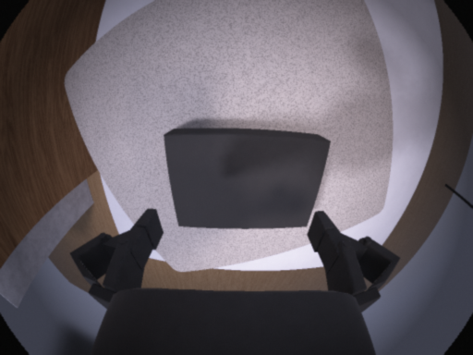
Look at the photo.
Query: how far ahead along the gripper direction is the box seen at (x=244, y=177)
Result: 5.4 cm
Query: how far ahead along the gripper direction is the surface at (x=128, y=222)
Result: 8.0 cm
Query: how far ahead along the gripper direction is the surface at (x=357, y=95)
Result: 8.3 cm
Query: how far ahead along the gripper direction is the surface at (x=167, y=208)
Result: 8.0 cm
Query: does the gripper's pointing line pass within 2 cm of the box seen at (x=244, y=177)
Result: Yes
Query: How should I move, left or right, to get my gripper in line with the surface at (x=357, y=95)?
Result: Right
